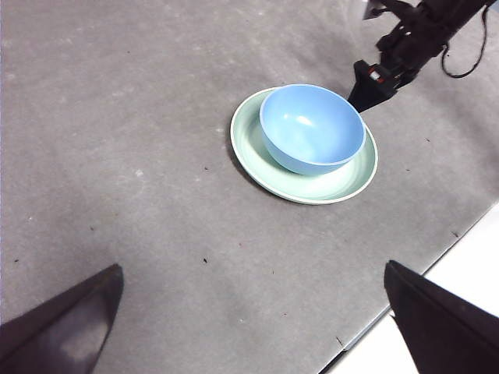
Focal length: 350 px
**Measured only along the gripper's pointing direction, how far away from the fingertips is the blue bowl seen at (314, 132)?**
About 392 millimetres.

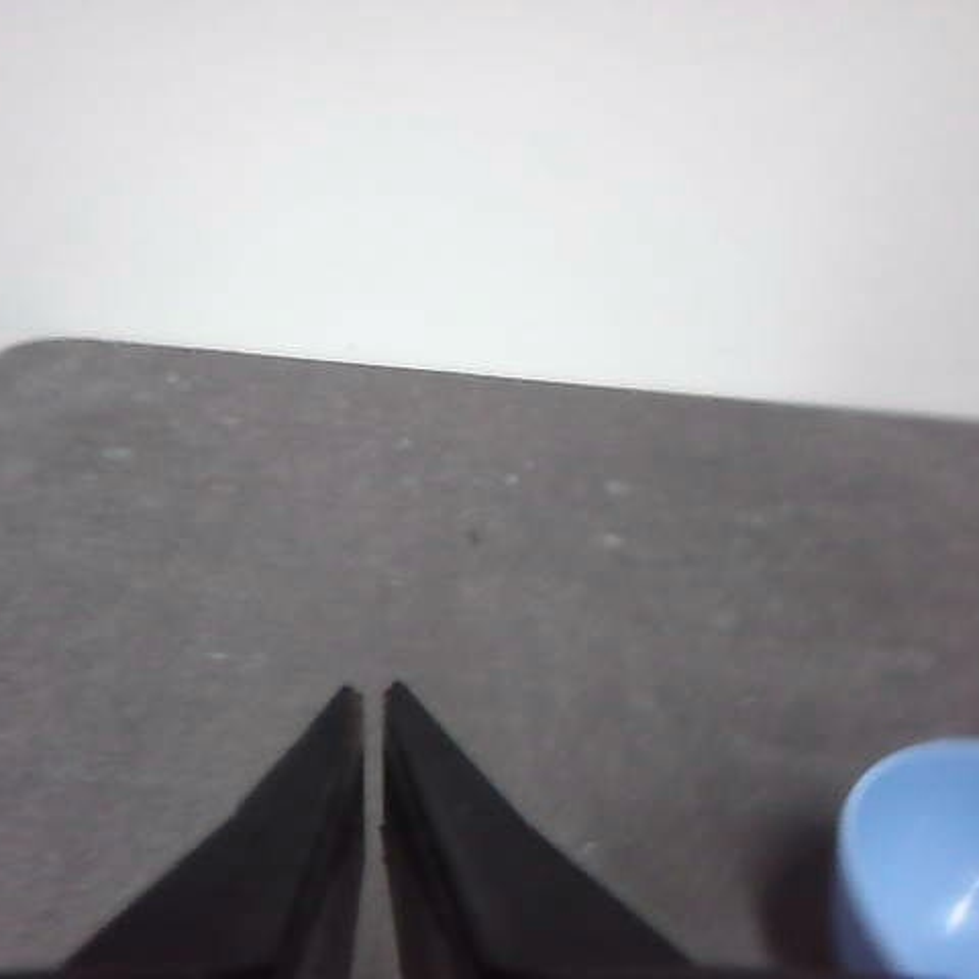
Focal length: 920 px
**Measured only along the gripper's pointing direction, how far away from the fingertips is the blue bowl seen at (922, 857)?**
About 117 millimetres.

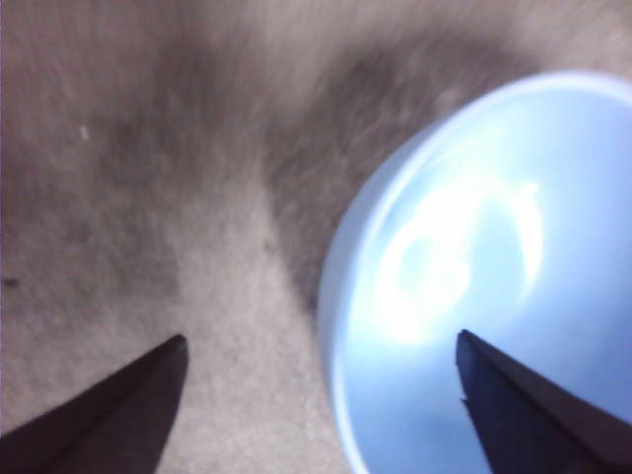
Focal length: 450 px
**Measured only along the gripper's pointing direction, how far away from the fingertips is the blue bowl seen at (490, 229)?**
About 54 millimetres.

